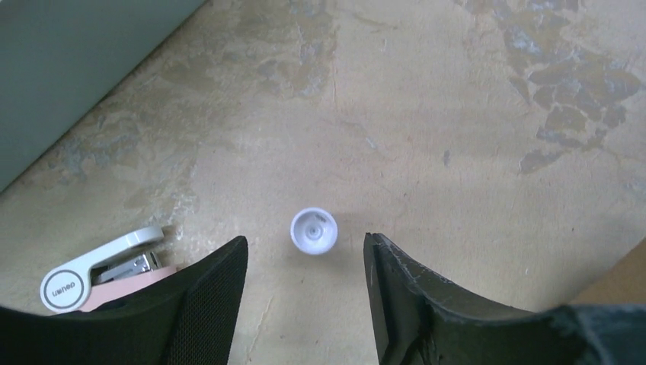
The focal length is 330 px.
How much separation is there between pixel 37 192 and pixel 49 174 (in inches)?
0.53

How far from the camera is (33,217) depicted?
21.0 cm

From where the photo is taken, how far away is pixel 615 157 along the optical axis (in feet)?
0.752

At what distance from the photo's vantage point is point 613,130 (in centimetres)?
23.2

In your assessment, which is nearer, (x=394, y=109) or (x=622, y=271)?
(x=622, y=271)

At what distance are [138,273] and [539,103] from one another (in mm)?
288

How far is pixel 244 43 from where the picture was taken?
0.759 feet

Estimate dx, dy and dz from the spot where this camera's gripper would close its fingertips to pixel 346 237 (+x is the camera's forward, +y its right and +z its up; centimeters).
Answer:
(6.7, 2.0, -1.0)

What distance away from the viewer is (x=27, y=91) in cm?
15.8

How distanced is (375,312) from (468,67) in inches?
7.55

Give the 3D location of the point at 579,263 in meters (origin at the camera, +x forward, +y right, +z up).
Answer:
(0.218, 0.169, -0.053)

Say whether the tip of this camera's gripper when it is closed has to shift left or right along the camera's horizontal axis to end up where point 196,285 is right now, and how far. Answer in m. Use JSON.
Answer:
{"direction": "left", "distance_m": 0.028}

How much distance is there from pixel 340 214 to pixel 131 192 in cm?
13.9

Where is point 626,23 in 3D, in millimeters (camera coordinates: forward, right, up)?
(244, 224, 122)

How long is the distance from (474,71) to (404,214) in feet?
0.383

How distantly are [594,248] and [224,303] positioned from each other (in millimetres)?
243

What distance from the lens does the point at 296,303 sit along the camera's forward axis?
0.208 meters

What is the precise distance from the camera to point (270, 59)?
23.0 cm

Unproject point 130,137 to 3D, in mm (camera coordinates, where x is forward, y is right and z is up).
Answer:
(219, -133, 32)

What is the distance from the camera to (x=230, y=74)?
8.96 inches

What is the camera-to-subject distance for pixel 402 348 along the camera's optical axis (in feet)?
0.277

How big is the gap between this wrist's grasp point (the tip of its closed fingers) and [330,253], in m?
0.069

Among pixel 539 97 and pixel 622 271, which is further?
pixel 539 97

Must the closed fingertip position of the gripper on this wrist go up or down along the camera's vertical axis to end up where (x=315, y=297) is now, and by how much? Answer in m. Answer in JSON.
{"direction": "down", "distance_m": 0.048}

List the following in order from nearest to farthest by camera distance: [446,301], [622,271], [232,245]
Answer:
[446,301], [232,245], [622,271]

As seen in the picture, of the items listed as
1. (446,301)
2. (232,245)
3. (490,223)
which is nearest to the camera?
(446,301)

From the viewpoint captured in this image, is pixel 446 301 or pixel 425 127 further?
pixel 425 127
